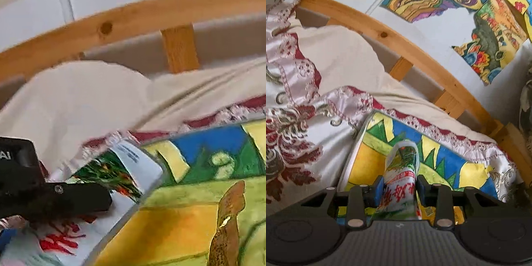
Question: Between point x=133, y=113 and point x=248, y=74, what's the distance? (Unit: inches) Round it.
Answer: 6 in

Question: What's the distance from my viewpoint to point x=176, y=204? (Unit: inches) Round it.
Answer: 12 in

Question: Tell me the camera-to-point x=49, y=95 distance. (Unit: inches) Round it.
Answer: 20 in

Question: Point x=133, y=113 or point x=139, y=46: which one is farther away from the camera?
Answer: point x=139, y=46

